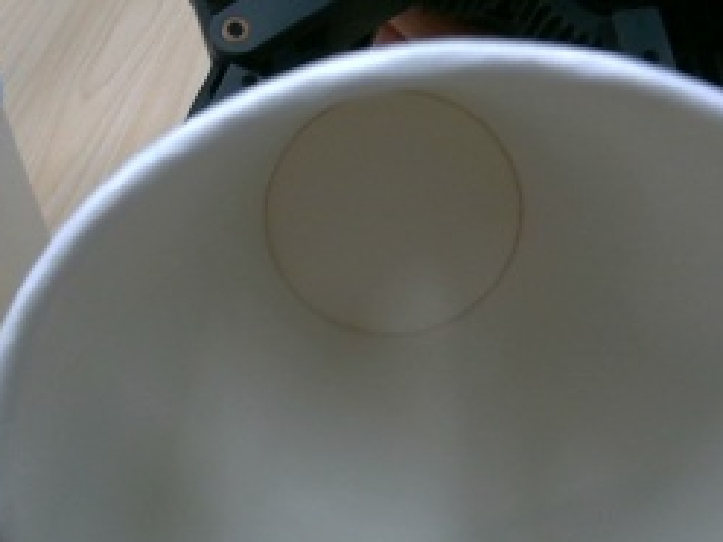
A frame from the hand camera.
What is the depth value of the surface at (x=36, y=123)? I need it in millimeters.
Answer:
approximately 320 millimeters
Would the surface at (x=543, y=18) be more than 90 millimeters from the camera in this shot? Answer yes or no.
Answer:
yes
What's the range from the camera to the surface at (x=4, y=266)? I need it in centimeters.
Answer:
approximately 20 centimeters
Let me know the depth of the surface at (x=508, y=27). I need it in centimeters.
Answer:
approximately 14 centimeters
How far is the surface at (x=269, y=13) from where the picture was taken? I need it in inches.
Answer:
approximately 5 inches
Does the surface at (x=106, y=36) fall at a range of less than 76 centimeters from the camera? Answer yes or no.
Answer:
yes
